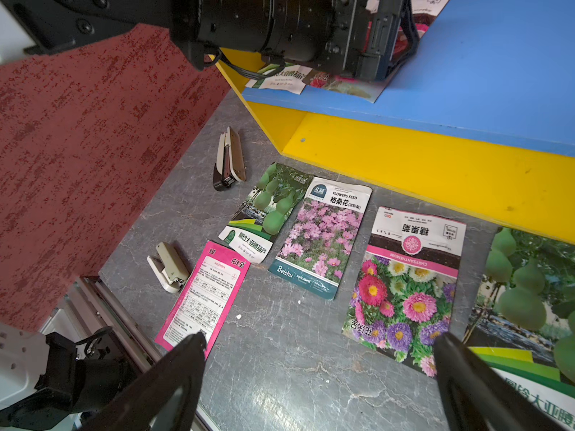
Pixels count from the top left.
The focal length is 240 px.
As a diptych made by cutting this image in two, which panel shows the part of the blue board at <533, 75>, right or left?
Right.

Suppose the image is mirrored across its horizontal midline. Is the blue board at <533, 75> then left or right of centre?
Right.

